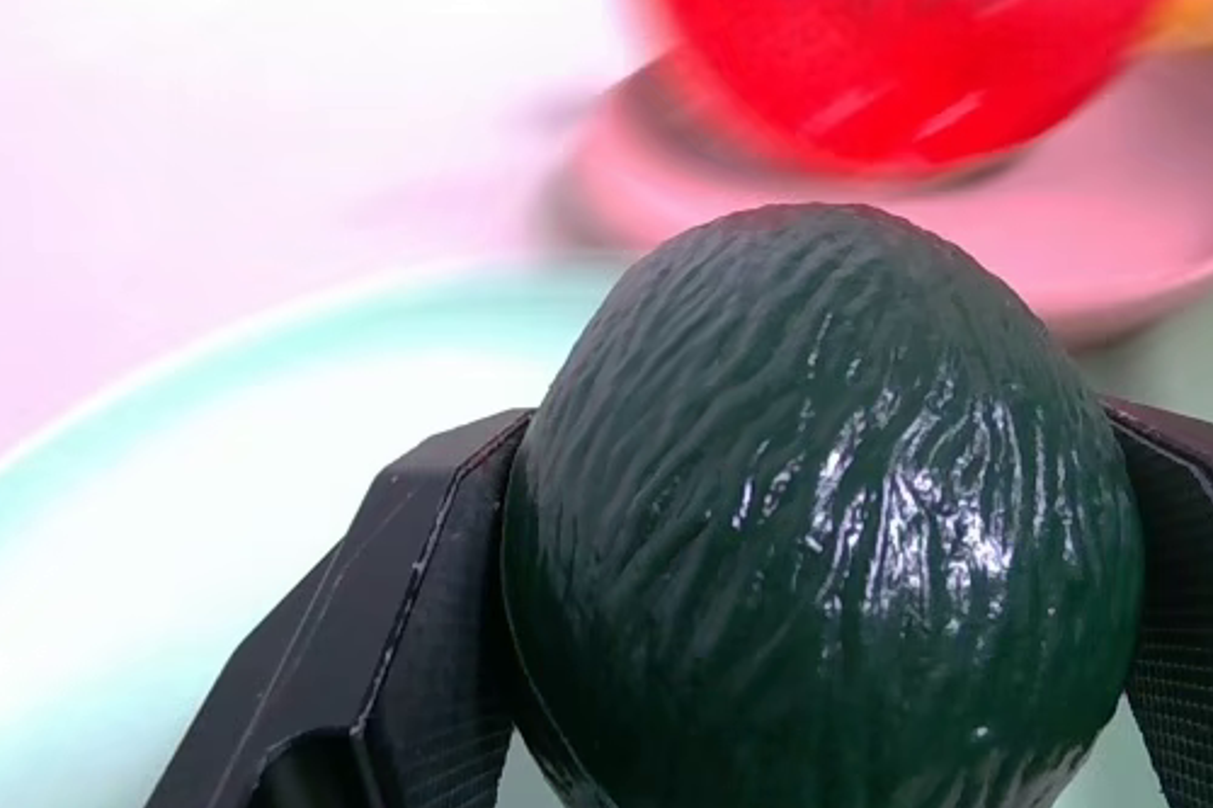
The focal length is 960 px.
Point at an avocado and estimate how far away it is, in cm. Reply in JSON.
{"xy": [823, 552], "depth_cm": 6.4}
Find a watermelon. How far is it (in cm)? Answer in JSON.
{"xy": [903, 32], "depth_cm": 26.2}
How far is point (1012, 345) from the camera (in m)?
0.08
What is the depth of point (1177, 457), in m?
0.08
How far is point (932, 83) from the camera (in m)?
0.26
